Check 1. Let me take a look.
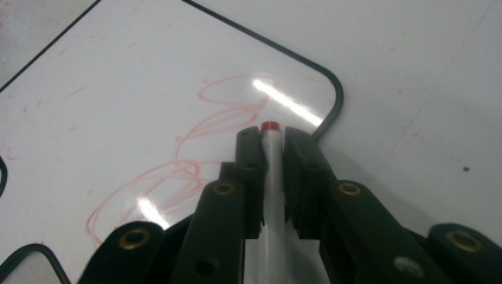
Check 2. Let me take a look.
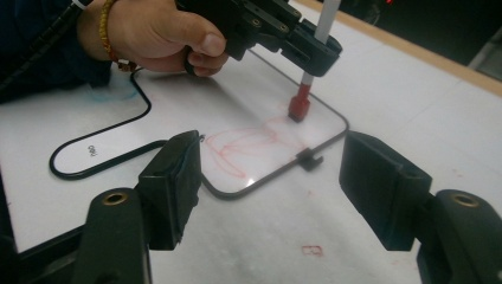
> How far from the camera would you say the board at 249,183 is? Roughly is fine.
around 8 in
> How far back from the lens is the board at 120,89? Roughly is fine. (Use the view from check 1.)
around 7 in
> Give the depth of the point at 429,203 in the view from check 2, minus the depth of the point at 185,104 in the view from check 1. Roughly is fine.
-3 in
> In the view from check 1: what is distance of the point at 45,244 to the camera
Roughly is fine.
around 5 in
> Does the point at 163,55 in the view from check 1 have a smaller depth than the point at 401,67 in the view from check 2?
yes
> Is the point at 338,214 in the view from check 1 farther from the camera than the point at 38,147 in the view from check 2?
no
